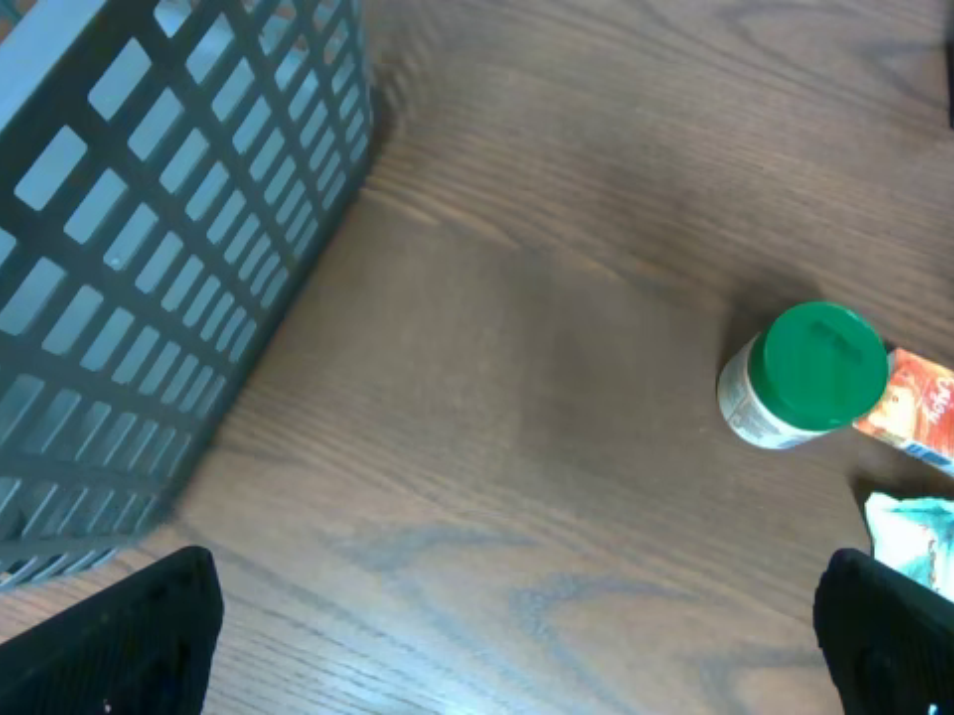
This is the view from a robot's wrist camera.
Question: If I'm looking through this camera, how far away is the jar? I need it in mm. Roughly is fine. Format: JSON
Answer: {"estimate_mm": 331}

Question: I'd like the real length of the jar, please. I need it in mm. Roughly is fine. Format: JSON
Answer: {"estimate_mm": 95}

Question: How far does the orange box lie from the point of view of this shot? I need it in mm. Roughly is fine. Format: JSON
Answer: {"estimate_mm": 378}

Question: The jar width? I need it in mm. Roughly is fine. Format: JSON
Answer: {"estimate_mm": 62}

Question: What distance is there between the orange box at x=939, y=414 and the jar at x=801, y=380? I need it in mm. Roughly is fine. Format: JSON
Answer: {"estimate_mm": 115}

